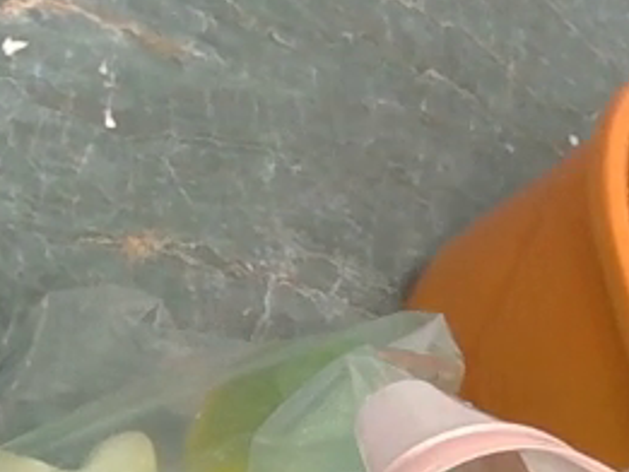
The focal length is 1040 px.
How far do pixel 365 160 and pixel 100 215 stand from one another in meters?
0.146

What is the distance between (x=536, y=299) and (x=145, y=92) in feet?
0.648

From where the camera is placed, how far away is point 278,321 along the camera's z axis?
46.5 centimetres

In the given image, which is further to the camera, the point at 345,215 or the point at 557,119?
the point at 557,119

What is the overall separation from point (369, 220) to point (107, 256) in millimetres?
138

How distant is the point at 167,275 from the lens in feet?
1.460

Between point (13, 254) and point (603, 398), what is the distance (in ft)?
0.755

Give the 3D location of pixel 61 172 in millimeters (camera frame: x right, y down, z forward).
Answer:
(-102, -24, 438)

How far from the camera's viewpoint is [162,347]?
0.430m

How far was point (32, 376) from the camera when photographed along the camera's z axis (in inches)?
15.69

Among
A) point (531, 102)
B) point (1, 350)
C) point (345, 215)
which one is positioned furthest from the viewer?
point (531, 102)

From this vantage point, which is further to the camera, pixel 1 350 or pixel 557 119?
pixel 557 119

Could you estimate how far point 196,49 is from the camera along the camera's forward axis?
19.58 inches

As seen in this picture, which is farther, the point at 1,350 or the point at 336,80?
the point at 336,80

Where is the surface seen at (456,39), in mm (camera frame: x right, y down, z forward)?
(80, -108, 594)

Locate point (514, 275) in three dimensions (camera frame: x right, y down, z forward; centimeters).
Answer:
(7.9, 1.6, 40.9)

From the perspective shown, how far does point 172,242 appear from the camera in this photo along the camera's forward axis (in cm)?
45.2

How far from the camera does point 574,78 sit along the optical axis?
0.638m

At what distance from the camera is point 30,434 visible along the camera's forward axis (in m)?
0.386

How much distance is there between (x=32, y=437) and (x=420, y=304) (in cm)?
19.0

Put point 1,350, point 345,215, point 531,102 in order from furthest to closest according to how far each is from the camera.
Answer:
point 531,102 → point 345,215 → point 1,350

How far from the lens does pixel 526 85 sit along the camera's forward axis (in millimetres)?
612

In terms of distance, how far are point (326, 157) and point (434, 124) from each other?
78 mm
